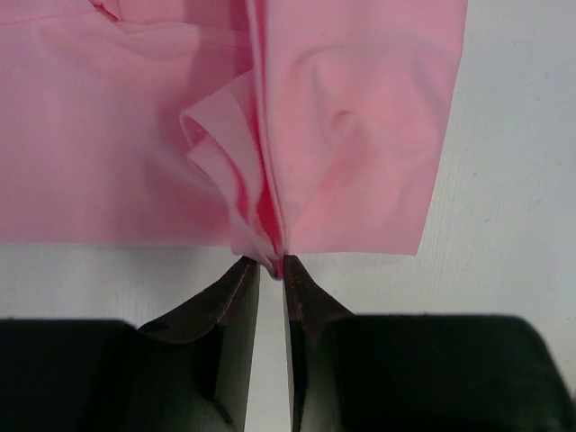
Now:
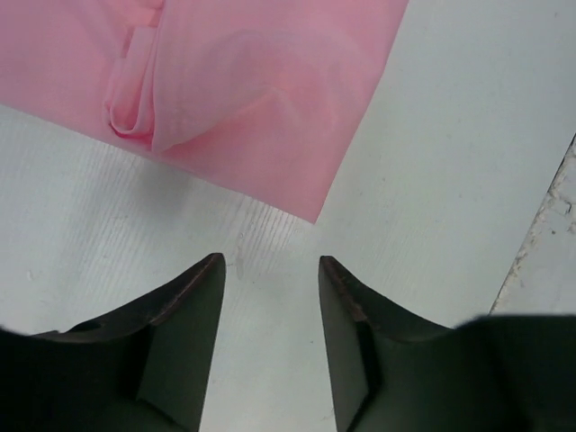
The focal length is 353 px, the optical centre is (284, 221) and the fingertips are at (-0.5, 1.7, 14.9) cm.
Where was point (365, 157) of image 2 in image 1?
[454, 156]
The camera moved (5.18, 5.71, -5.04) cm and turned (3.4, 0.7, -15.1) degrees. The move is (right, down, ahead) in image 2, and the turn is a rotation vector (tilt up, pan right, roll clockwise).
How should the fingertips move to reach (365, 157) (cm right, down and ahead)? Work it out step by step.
Match in image 1: (454, 156)
Lens distortion: small
With the camera's turn undone = (454, 156) rotated by (-3.4, -0.7, 15.1) degrees = (456, 223)
Parallax in x = 456 − 365 = 91 px
Pixels from centre = 456 − 284 = 172 px
Depth = (focal length × move right − pixels from centre × move ahead) ÷ parallax = (353 × 5.18 − 172 × (-5.04)) ÷ 91 = (1828.54 − (-866.88)) ÷ 91 = 2695.42 ÷ 91 = 29.6 cm
Right of the camera = (x − centre x) × depth ÷ focal length = (365 − 284) × 29.6 ÷ 353 = 6.8 cm
Down from the camera = (y − centre y) × depth ÷ focal length = (157 − 221) × 29.6 ÷ 353 = -5.4 cm
Offset = (right, down, depth) − fingertips = (6.8, -5.4, 29.6) − (-0.5, 1.7, 14.9) = (7.3, -7.1, 14.7) cm
Between the fingers? no
